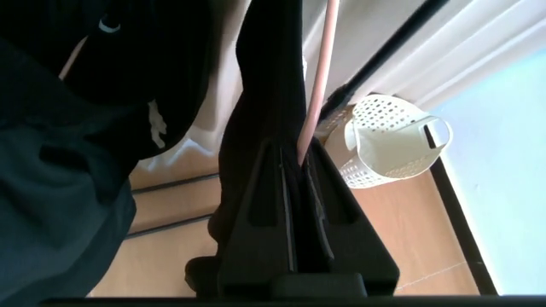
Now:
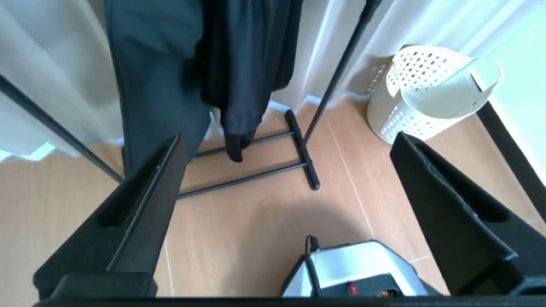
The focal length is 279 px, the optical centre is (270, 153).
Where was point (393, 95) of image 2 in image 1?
[350, 146]
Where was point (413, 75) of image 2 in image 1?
[371, 117]
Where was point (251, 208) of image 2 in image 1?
[193, 252]
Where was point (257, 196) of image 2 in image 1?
[201, 238]
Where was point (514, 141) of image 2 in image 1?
[454, 187]
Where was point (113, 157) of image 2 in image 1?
hidden
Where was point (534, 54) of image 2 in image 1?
[479, 111]
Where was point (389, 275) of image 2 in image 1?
out of view
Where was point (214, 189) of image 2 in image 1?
[153, 230]
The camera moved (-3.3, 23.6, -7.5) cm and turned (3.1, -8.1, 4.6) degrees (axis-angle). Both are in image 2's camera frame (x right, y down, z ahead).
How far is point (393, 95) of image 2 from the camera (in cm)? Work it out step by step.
Same point in image 1: (350, 146)
Lens distortion: small
With the camera's turn undone = (350, 146) rotated by (-3.1, 8.1, -4.6) degrees = (394, 153)
Parallax in y = 153 − 95 = 58 px
Pixels from centre = 153 − 153 = 0 px
Depth = (focal length × move down − pixels from centre × move ahead) / parallax = (279 × 23.6 − 0 × (-7.5)) / 58 = (6584.4 − 0) / 58 = 6584.4 / 58 = 113.5 cm
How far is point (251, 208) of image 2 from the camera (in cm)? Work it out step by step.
Same point in image 1: (193, 252)
Lens distortion: small
With the camera's turn undone = (193, 252) rotated by (-3.1, 8.1, -4.6) degrees = (242, 271)
Parallax in y = 271 − 208 = 63 px
Pixels from centre = 271 − 153 = 118 px
Depth = (focal length × move down − pixels from centre × move ahead) / parallax = (279 × 23.6 − 118 × (-7.5)) / 63 = (6584.4 − (-885)) / 63 = 7469.4 / 63 = 118.6 cm
